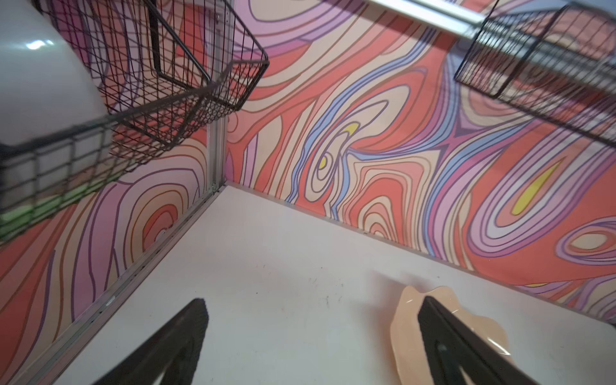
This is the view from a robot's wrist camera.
depth reading for the point at x=103, y=281 - 352 mm
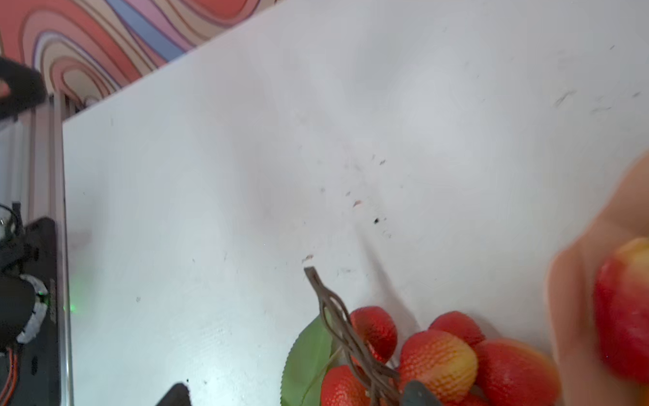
depth reading for the point at x=451, y=311 - 248 mm
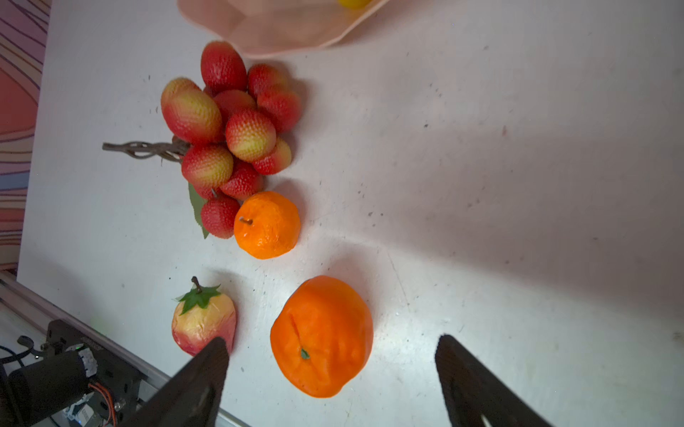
depth reading for the point at x=229, y=247 - 260 mm
